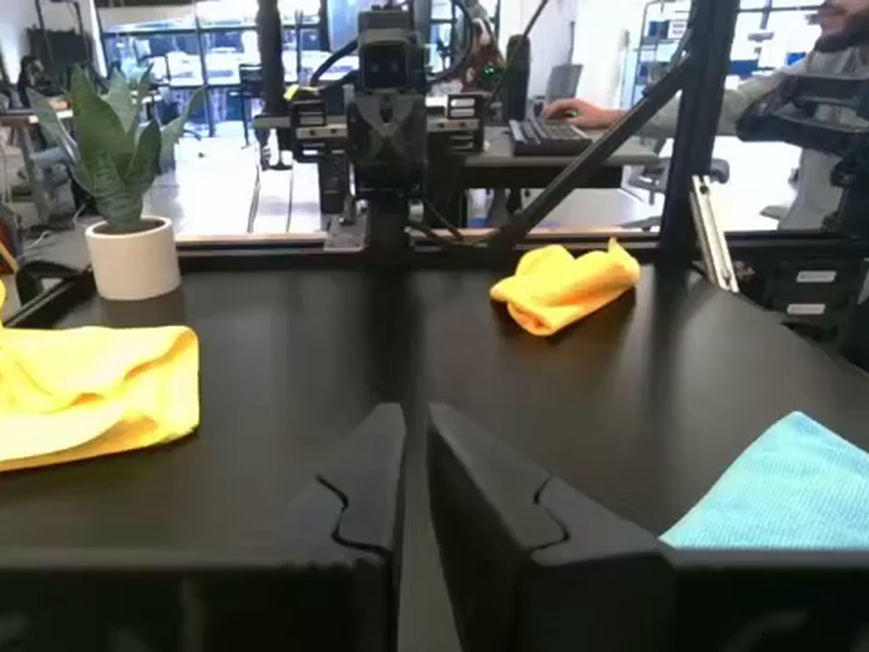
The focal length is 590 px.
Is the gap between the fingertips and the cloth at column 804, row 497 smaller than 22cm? no
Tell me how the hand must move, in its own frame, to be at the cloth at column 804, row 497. 22.8cm to the right, 13.5cm down, 16.8cm forward
